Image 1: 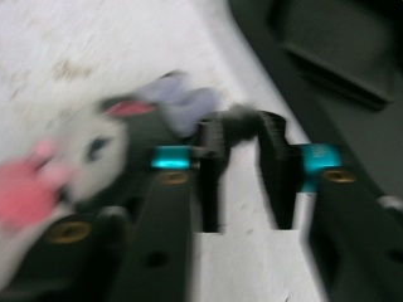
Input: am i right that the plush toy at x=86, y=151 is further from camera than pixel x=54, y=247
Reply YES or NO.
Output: YES
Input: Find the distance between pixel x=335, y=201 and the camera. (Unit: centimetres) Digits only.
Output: 6
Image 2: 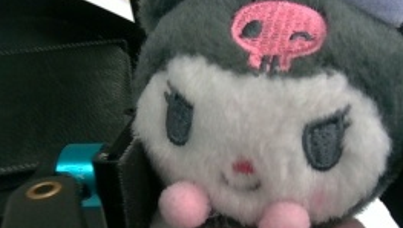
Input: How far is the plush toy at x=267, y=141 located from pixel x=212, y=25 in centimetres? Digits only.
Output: 3
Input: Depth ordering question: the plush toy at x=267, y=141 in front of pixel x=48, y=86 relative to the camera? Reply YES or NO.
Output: YES
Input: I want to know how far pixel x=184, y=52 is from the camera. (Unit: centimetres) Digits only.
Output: 8
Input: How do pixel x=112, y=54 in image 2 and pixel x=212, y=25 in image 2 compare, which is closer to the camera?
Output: pixel x=212, y=25 in image 2
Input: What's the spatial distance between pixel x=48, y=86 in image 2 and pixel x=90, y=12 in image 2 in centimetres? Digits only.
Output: 7
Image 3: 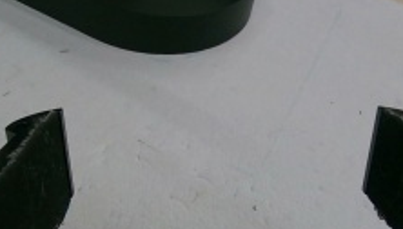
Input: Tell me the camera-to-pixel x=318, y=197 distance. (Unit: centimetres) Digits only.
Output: 21
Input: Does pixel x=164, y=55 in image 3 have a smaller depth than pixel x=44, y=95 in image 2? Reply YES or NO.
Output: NO
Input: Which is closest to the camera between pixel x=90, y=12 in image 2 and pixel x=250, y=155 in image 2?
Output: pixel x=250, y=155 in image 2
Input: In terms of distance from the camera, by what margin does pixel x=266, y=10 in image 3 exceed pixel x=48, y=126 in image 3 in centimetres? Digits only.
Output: 24
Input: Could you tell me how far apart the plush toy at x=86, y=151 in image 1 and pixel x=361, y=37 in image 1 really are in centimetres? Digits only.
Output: 23
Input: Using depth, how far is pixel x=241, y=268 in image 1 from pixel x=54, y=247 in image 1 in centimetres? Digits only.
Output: 12
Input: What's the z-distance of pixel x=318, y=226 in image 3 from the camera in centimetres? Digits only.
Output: 19
